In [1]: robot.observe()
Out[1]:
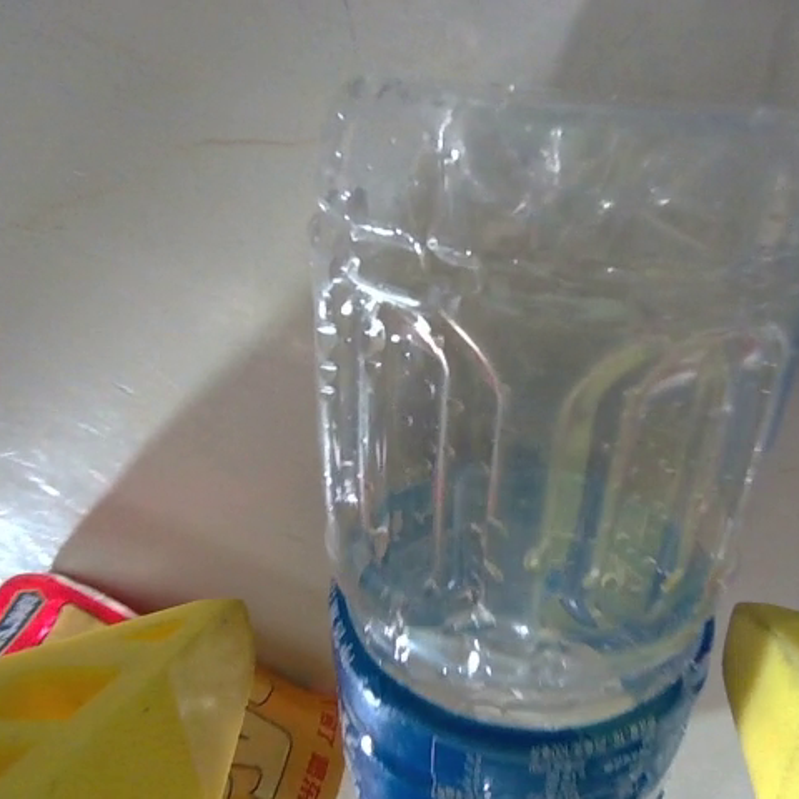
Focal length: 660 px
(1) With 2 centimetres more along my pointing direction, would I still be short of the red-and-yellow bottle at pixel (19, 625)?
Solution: yep
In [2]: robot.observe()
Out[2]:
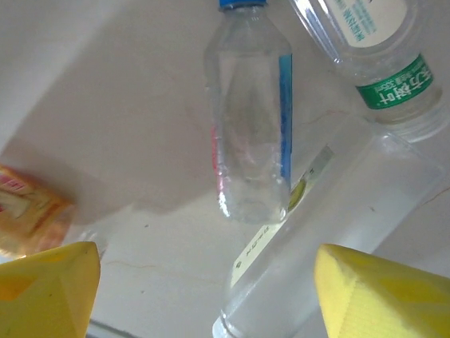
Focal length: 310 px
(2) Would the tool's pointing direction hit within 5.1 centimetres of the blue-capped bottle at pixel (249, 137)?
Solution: yep
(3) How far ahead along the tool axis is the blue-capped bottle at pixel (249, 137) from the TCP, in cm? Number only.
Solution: 11.1
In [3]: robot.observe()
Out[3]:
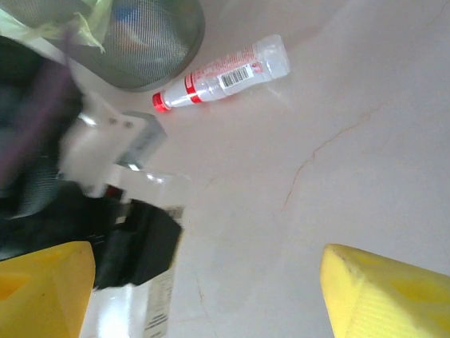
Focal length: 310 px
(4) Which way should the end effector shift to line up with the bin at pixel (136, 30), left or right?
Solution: left
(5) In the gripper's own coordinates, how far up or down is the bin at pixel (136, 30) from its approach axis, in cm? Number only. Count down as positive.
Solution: -2.5
